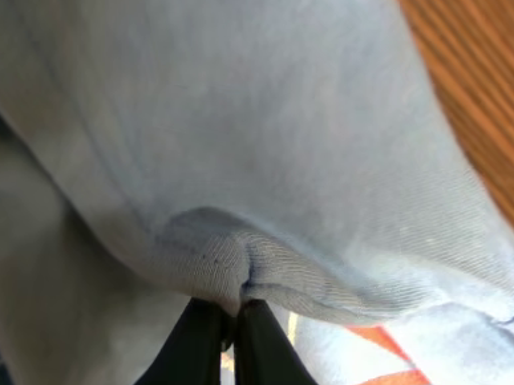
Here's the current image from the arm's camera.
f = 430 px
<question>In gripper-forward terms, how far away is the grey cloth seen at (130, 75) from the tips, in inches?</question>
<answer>0.3 inches</answer>
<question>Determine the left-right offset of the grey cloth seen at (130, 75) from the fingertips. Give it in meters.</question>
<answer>left by 0.018 meters</answer>
